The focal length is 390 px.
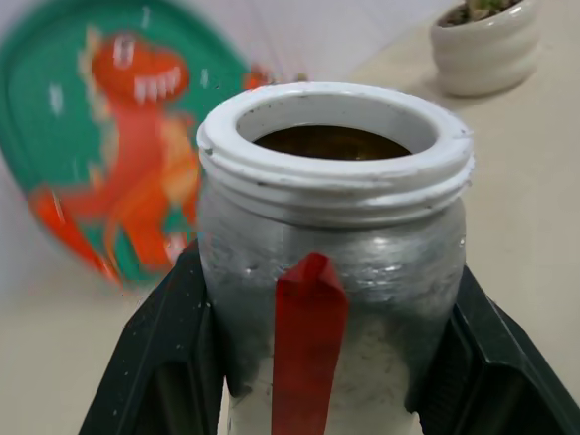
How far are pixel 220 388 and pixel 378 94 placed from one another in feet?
0.203

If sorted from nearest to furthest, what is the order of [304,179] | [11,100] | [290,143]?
1. [304,179]
2. [290,143]
3. [11,100]

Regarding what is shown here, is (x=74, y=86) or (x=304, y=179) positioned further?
(x=74, y=86)

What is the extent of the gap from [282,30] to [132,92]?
0.305 meters

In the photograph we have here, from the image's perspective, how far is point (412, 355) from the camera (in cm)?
6.2

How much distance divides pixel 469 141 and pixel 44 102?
14.77 inches

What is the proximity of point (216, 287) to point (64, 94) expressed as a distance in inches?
13.95

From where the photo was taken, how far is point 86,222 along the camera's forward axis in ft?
1.180

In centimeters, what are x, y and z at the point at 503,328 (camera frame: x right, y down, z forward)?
(3.4, 1.8, 6.3)

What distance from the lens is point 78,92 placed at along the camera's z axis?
1.127ft

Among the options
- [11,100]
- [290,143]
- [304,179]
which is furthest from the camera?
[11,100]

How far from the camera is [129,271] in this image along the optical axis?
0.378 metres

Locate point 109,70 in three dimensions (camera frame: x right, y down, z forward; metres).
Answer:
(-0.164, -0.135, 0.353)

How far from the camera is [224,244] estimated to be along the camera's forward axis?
0.060m

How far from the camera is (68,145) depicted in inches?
13.52

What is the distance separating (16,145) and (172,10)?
0.629 ft

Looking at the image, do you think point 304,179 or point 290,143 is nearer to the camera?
point 304,179

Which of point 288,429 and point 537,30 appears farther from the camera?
point 537,30

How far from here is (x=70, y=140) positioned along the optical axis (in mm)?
343

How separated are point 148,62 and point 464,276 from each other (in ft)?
1.217

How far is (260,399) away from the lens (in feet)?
0.224

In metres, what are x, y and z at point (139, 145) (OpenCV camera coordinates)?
(-0.139, -0.067, 0.361)

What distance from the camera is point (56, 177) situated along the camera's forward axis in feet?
1.134
